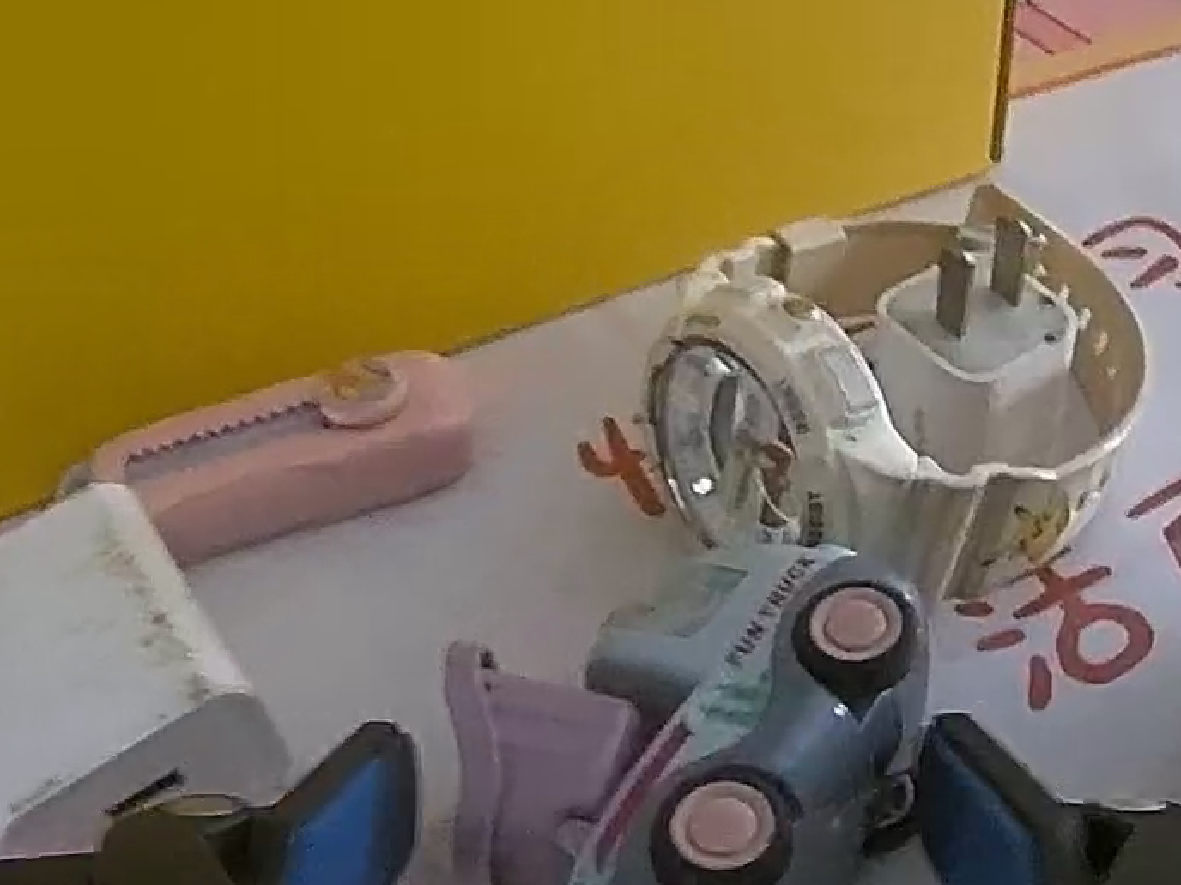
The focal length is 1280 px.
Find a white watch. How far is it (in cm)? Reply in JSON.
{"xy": [757, 421], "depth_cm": 17.8}
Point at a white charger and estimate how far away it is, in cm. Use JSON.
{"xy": [88, 678], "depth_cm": 16.2}
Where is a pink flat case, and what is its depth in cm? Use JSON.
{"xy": [311, 446], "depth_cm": 20.5}
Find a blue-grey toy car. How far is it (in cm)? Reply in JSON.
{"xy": [757, 798], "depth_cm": 12.6}
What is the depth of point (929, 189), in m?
0.267
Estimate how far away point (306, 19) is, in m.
0.183
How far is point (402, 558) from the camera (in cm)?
20.7
